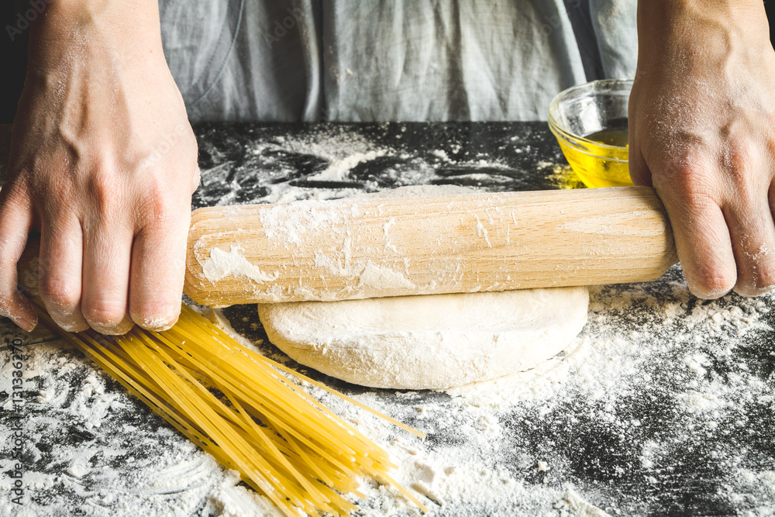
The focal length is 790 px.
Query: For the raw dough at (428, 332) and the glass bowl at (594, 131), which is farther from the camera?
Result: The glass bowl.
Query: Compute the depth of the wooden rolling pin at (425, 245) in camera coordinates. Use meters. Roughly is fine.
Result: 0.39 meters.
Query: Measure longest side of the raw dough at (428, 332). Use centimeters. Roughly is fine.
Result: 16 centimeters.
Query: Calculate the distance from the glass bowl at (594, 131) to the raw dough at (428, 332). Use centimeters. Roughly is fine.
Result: 24 centimeters.
